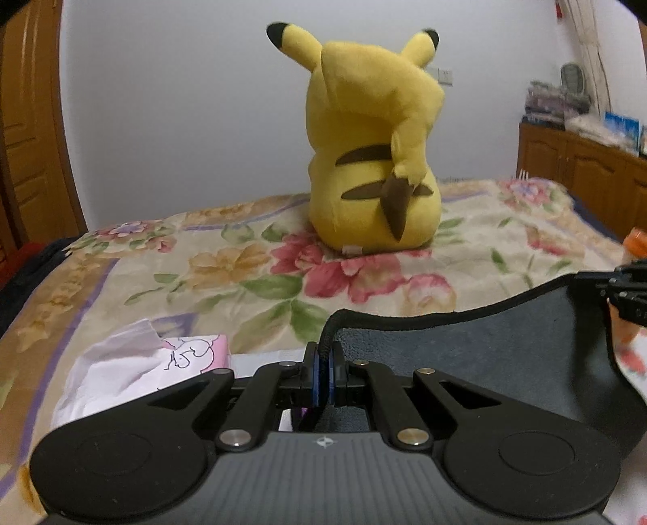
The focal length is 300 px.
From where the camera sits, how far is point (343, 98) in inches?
14.77

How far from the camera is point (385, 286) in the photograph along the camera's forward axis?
0.41m

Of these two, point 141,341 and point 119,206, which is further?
point 119,206

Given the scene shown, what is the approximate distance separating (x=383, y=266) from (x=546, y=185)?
0.77m

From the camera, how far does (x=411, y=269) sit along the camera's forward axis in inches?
17.61

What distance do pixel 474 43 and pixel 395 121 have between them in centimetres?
147.1

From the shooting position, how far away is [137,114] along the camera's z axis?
42.76 inches

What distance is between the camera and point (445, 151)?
1.46 metres

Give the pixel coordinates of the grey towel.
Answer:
(477,355)

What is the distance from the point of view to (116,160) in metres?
1.18

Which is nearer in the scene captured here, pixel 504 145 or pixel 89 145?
pixel 89 145

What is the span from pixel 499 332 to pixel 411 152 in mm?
298

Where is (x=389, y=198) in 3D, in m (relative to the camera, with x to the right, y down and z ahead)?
(0.089, -0.116, 0.414)

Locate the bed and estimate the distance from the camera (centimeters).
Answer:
(243, 263), 49.9 centimeters

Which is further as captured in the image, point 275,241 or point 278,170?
point 278,170

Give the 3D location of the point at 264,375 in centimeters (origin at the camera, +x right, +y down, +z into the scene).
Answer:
(-2.0, 3.1, 9.3)

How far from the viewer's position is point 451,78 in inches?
48.47

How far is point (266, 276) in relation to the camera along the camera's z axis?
0.44 metres

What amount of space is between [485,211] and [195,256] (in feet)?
2.12
